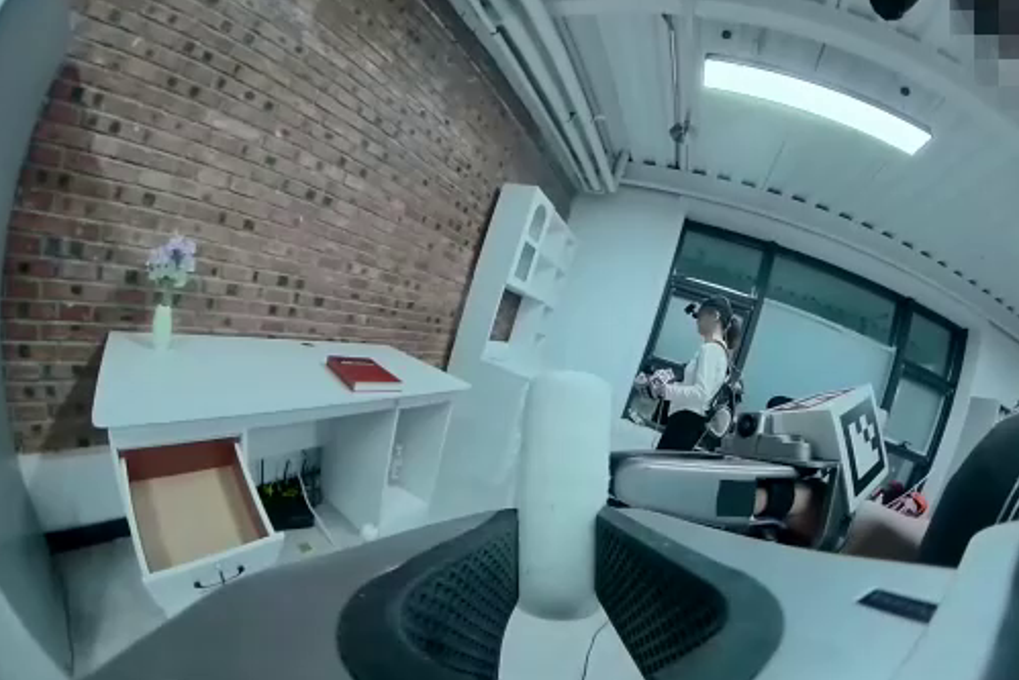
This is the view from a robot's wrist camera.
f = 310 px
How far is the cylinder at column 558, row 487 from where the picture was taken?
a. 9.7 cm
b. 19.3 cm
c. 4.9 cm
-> a. 9.7 cm
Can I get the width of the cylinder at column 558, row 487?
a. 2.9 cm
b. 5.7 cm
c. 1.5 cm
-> a. 2.9 cm
